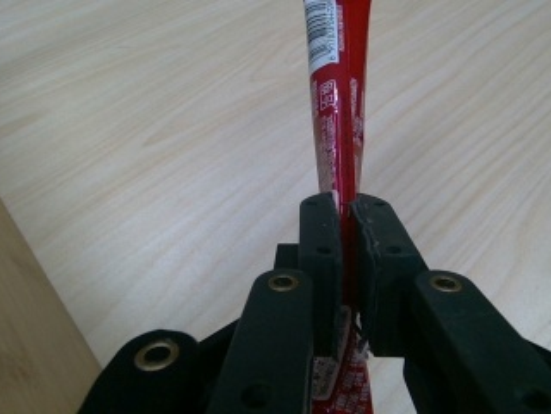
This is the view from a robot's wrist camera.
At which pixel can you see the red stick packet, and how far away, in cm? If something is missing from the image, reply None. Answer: (340, 130), 10.5 cm
